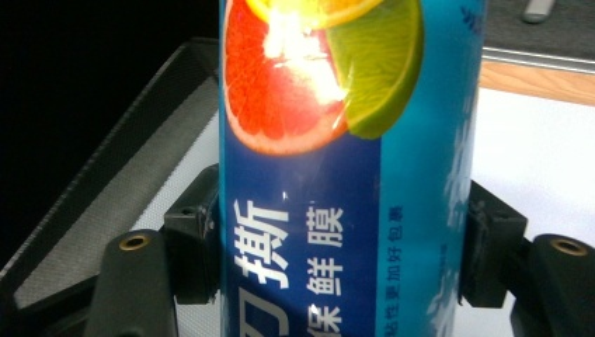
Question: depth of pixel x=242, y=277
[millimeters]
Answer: Roughly 65 mm.

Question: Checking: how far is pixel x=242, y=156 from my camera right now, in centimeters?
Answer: The depth is 6.1 cm.

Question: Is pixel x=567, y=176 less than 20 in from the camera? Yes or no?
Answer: Yes.

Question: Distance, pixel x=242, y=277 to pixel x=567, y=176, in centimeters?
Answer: ~33.5 cm

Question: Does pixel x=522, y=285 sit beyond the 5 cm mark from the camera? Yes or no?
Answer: Yes.

